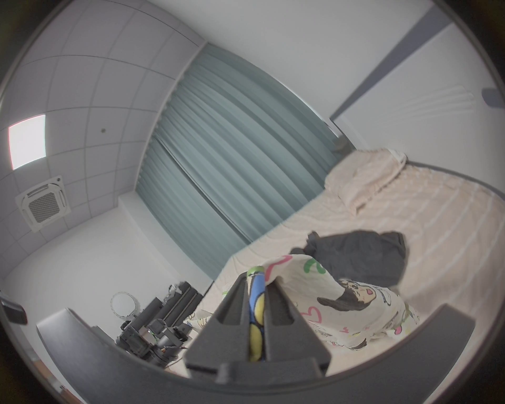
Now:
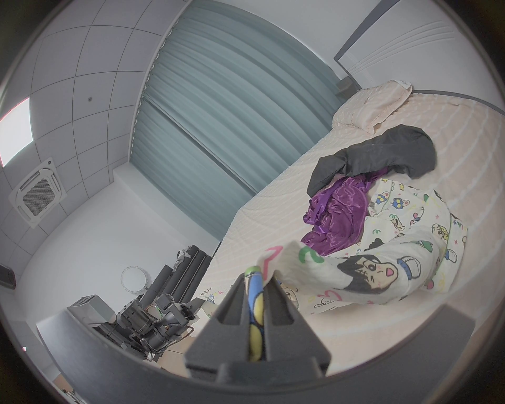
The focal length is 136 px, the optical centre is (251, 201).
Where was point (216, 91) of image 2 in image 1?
[219, 143]
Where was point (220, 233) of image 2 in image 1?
[214, 273]
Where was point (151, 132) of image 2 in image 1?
[158, 169]
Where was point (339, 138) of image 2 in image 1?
[326, 207]
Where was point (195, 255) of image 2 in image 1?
[186, 292]
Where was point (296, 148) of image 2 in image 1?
[290, 204]
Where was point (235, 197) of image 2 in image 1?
[230, 243]
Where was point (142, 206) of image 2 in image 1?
[141, 235]
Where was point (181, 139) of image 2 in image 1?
[184, 182]
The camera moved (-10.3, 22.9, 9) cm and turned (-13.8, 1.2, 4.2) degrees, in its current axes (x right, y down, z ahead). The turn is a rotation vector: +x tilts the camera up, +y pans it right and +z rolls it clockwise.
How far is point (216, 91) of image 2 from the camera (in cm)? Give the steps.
Match in image 1: (219, 143)
Lens distortion: too large to triangulate
Depth: about 132.2 cm
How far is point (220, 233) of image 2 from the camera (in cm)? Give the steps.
Match in image 1: (214, 273)
Lens distortion: too large to triangulate
Depth: about 274.9 cm
